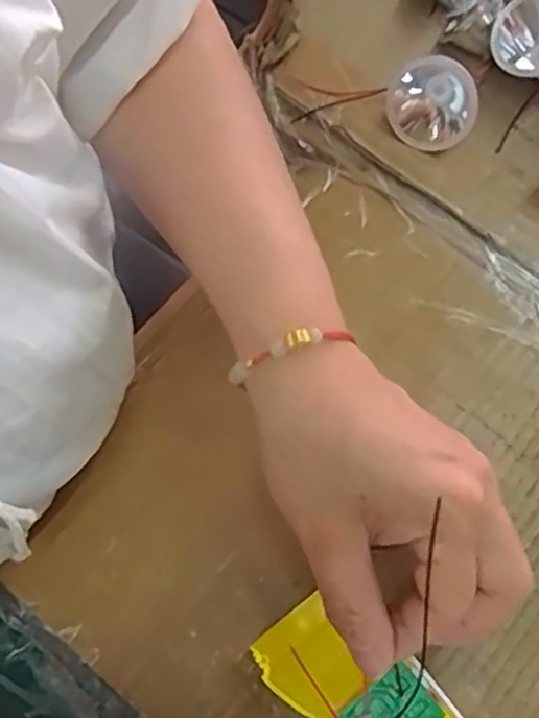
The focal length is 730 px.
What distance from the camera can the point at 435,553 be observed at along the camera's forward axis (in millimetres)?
227

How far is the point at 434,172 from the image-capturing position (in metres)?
0.365

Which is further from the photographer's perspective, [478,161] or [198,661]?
[478,161]

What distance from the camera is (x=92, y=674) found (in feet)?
0.946

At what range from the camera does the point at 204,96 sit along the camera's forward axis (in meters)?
0.281

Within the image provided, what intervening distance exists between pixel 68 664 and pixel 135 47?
0.785ft

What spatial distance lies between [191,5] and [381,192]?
5.35 inches

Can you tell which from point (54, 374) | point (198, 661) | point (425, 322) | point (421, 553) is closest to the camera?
point (421, 553)

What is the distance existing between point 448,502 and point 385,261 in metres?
0.167

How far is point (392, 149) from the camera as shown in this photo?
36.8 centimetres

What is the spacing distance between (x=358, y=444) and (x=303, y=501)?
0.092 ft

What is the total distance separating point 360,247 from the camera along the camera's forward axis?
364 millimetres

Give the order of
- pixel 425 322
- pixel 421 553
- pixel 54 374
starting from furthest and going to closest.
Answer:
pixel 425 322
pixel 54 374
pixel 421 553

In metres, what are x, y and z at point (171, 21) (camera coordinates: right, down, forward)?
(-0.035, -0.122, 0.275)

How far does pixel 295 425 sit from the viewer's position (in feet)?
0.792

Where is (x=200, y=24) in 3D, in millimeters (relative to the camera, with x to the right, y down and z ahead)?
(-26, -127, 289)

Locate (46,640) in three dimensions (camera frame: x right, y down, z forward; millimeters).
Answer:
(-90, 114, 293)

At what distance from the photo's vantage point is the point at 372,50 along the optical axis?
0.386 m

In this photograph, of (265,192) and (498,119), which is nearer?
(265,192)

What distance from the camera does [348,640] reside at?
0.244m

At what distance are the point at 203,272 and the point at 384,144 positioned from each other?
0.145 metres

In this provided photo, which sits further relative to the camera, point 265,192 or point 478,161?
point 478,161

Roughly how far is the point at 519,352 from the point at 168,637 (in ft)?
0.663
